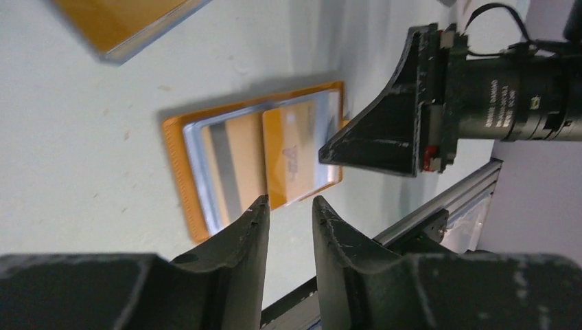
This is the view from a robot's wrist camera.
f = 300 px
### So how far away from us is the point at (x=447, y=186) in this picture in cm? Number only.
48.9

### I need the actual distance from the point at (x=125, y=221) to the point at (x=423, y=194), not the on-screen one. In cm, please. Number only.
40.0

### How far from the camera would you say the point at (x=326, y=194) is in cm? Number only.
31.3

